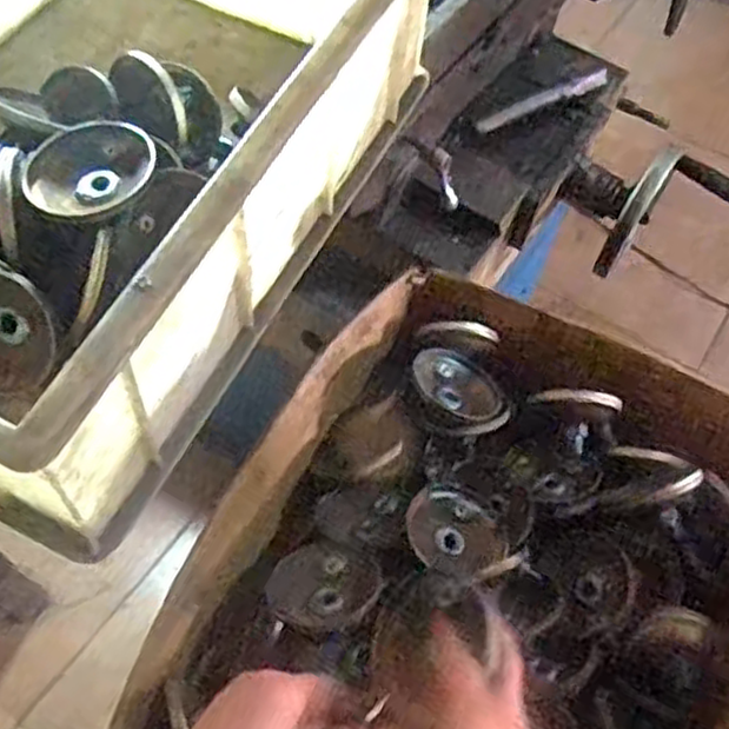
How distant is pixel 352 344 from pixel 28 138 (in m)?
0.287

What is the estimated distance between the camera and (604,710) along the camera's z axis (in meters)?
0.588

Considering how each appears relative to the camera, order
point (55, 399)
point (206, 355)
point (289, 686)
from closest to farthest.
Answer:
point (55, 399) → point (289, 686) → point (206, 355)

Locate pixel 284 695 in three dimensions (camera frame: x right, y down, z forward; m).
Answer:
(-0.037, 0.151, 0.384)

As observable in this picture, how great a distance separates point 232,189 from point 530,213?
1.804 feet

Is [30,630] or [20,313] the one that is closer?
[20,313]

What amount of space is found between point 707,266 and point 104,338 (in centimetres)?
169.7

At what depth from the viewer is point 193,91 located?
1.964 ft

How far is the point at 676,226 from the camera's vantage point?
5.919 ft

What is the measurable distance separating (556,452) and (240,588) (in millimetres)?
275

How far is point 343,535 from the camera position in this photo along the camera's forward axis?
2.122 ft

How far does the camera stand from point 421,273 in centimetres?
70.9

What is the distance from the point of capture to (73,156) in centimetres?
51.7

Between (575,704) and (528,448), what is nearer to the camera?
(575,704)

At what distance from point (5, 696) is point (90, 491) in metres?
1.051

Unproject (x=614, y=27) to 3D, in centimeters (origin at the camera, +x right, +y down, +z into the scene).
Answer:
(63.9, -86.3, 210.7)

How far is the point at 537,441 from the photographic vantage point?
68.3cm

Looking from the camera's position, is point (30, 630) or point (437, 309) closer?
point (437, 309)

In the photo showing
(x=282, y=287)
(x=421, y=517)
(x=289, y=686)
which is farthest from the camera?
(x=421, y=517)

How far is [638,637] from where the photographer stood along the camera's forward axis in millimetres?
605

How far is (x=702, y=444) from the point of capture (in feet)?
2.235

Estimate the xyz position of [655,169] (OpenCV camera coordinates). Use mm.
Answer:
(299, -201, 848)

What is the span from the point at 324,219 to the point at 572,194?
1.381 feet
